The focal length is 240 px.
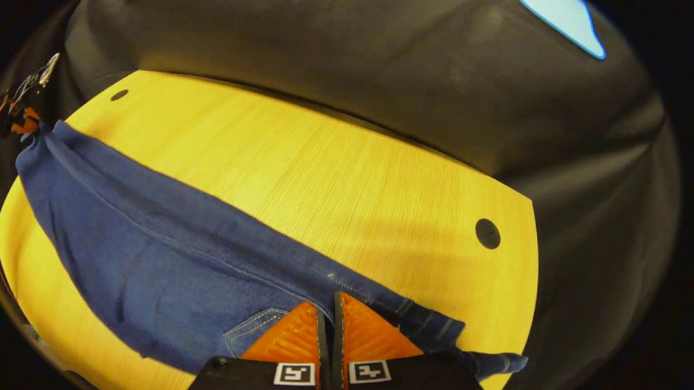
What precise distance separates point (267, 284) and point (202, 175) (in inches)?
6.80

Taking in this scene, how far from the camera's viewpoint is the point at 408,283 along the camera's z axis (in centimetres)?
23.2

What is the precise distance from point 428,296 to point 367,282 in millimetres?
76

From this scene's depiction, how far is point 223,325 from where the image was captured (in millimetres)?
157

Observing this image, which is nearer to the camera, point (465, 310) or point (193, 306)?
point (193, 306)

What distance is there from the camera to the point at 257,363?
62 mm

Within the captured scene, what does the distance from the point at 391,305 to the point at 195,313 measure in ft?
0.608

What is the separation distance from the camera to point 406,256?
25.2 cm

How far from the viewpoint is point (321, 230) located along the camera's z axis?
0.815 feet

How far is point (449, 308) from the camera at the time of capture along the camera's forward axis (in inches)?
8.77

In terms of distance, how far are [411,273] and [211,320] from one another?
8.24 inches

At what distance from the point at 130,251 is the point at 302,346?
0.733ft

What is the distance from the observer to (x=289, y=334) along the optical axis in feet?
0.298

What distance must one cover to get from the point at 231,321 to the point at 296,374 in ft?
0.465

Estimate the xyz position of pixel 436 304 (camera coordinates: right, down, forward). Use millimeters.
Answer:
(100, 135, 223)

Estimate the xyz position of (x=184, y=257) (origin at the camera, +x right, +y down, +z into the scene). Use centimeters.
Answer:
(-15.5, 6.9, 18.2)

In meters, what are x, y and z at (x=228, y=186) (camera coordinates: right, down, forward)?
(-0.138, -0.012, 0.253)

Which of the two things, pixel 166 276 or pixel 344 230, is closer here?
pixel 166 276

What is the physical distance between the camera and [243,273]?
187 millimetres

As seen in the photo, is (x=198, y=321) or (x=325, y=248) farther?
(x=325, y=248)

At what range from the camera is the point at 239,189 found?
254 millimetres
